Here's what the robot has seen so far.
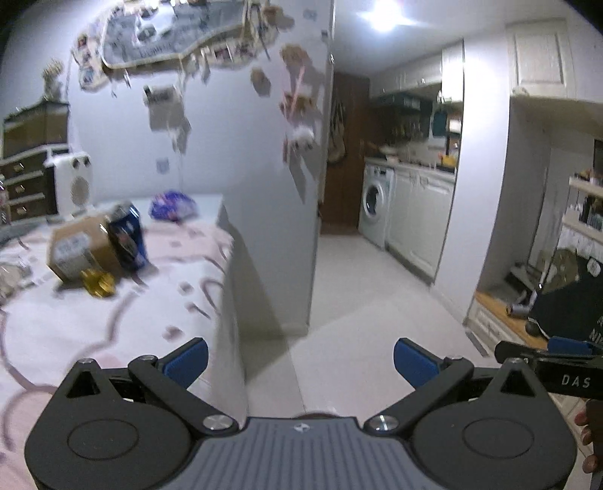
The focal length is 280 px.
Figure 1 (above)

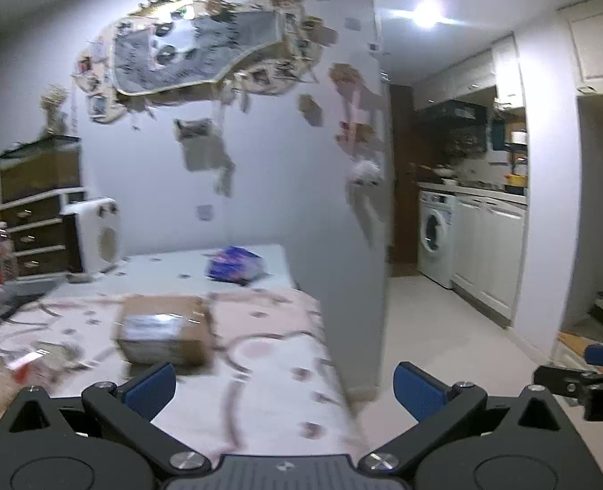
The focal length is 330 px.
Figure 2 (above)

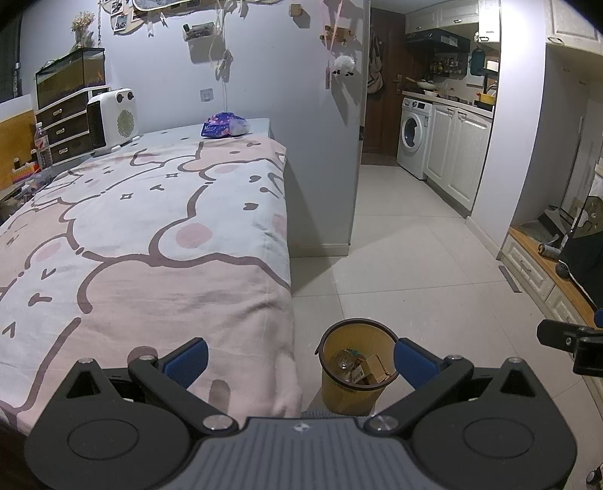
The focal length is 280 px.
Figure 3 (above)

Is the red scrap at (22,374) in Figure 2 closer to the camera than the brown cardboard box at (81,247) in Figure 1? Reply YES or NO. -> YES
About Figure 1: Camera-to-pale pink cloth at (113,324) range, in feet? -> ~0.9 feet
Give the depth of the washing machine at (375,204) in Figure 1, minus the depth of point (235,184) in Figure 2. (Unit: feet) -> 5.5 feet
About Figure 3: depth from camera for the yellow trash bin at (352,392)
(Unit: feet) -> ~2.4 feet
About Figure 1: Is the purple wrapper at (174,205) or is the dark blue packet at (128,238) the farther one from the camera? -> the purple wrapper
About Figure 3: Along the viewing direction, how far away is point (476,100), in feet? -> ~5.0 feet
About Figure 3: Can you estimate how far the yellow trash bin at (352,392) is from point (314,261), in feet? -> ~2.9 feet
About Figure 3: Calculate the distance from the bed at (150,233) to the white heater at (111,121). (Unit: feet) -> ~2.7 feet
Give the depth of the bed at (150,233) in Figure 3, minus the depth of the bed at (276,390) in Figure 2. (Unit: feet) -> -0.2 feet
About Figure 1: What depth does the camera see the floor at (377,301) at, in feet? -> ~6.2 feet
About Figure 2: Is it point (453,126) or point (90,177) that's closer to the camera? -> point (90,177)
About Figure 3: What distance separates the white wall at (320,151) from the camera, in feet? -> ~3.9 feet
